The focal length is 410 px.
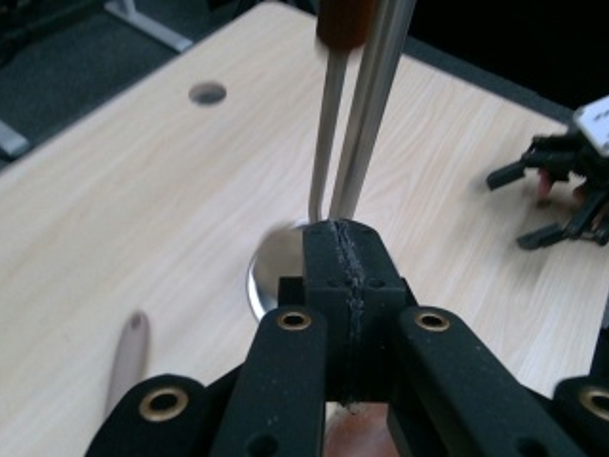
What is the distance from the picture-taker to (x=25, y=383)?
0.330 meters

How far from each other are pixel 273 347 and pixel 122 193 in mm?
429

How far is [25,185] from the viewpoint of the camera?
0.441 meters

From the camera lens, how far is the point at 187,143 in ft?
1.614

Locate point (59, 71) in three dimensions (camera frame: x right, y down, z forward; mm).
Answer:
(-935, -600, 1561)

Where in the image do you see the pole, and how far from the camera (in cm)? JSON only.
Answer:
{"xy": [370, 105], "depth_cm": 21.6}

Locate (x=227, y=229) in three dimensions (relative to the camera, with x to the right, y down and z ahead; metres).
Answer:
(-0.080, 0.001, 0.429)

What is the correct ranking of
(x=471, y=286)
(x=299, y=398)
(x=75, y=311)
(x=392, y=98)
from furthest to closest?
(x=392, y=98)
(x=471, y=286)
(x=75, y=311)
(x=299, y=398)

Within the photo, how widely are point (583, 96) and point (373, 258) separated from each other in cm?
162.1

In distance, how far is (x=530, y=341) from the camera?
386mm

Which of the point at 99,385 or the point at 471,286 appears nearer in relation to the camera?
the point at 99,385

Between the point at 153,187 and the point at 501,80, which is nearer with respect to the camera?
the point at 153,187

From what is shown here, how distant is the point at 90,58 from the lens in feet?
5.308

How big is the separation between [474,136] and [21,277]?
0.538 m

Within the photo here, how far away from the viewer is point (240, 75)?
57.2 cm

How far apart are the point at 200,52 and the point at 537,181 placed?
48.4cm

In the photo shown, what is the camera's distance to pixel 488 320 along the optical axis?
39.5cm

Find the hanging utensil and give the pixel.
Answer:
[328,134]

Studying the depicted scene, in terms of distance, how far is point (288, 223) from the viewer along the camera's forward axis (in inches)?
17.30
